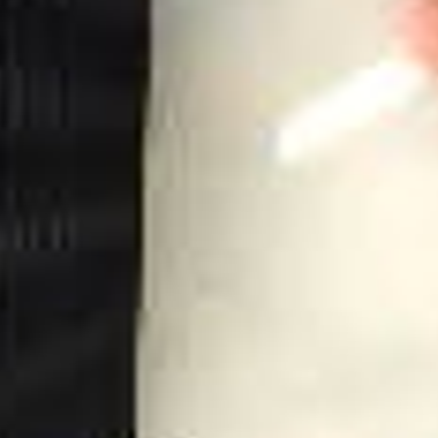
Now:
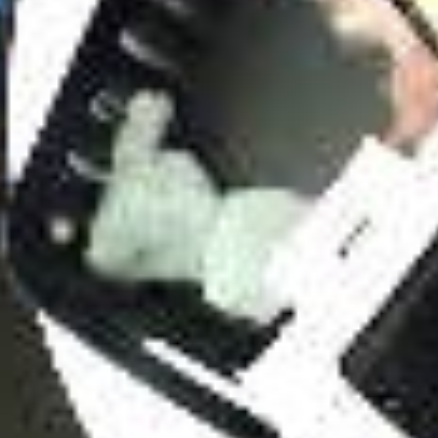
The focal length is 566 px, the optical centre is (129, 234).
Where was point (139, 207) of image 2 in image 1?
out of view
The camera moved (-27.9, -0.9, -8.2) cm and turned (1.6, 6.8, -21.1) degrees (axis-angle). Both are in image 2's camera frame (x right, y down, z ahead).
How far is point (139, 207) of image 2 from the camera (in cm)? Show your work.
Match in image 1: out of view, so can't triangulate
Depth by eye: about 33.3 cm
